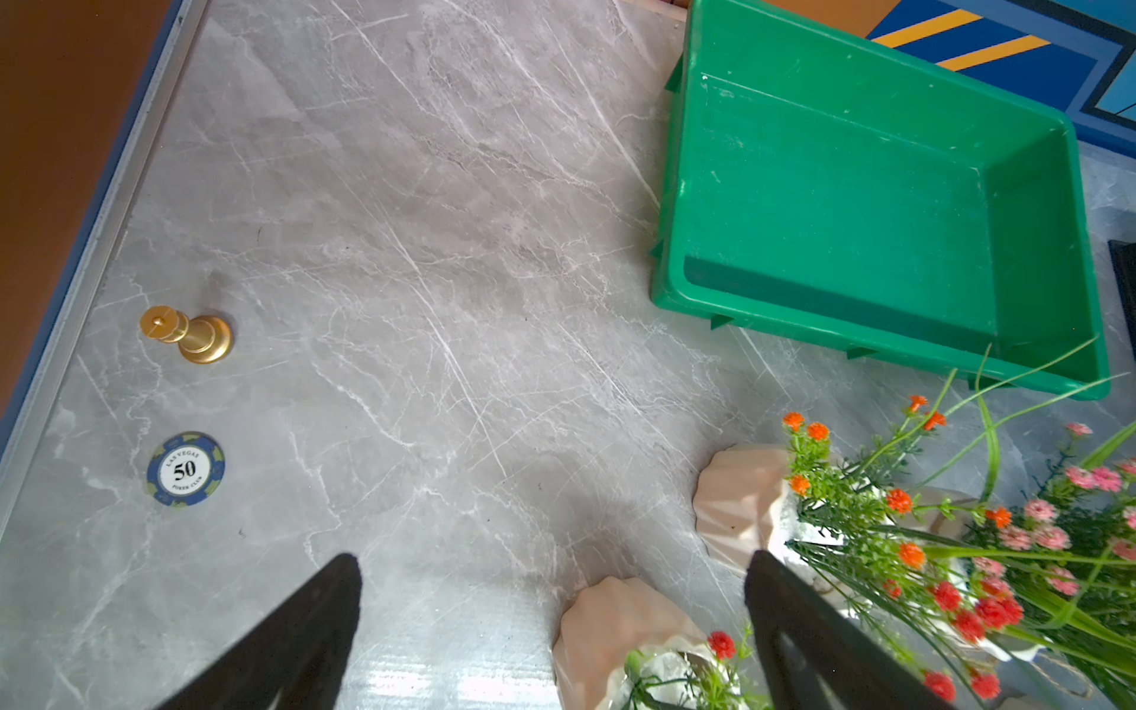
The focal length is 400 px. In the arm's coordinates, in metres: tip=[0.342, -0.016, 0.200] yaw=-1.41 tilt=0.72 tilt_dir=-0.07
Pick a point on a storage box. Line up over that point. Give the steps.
Storage box: pixel (861, 203)
Spot straight below the gripper: (505, 492)
Gap right in the image ~ 0.326 m
Gap up in the image ~ 0.237 m
Image right, in the arm's axes = (cos(yaw), sin(yaw)) = (cos(-1.41), sin(-1.41)) = (0.160, -0.987)
Image up, in the arm's axes = (-sin(yaw), cos(yaw)) = (0.987, 0.160)
Move = gap right * image right + gap up * image up = 0.326 * (0.160, -0.987) + 0.237 * (0.987, 0.160) = (0.286, -0.284) m
New position = tip + move = (0.342, -0.016) + (0.286, -0.284) = (0.628, -0.300) m
Length of the move = sqrt(0.286**2 + (-0.284)**2) = 0.403 m
Already lined up (within 0.02 m)? 0.403 >= 0.02, so no
